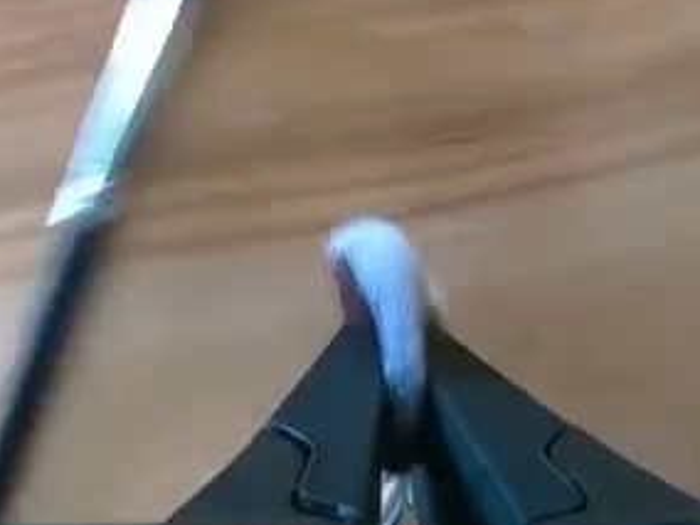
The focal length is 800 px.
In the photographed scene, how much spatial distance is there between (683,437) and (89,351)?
9.9 cm

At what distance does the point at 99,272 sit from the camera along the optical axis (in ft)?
0.455

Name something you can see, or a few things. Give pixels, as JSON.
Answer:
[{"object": "pale-tipped brush", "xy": [370, 267]}]

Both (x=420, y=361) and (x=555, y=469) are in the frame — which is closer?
(x=555, y=469)

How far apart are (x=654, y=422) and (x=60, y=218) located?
10.4 centimetres

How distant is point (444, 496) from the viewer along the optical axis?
8.3 centimetres

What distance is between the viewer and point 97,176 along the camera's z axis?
0.137m

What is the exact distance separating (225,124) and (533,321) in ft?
0.195

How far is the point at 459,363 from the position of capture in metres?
0.093

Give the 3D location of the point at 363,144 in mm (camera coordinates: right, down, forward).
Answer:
(2, -19, 130)

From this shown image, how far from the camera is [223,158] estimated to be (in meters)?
0.133

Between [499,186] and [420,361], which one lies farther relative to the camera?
[499,186]

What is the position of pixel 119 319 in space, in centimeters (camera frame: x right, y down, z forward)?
(-4.0, 1.0, 14.0)

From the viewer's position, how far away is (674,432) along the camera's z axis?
129 mm

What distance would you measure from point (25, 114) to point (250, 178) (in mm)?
42

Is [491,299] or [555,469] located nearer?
[555,469]

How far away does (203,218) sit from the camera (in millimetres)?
135

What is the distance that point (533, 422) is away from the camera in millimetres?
78
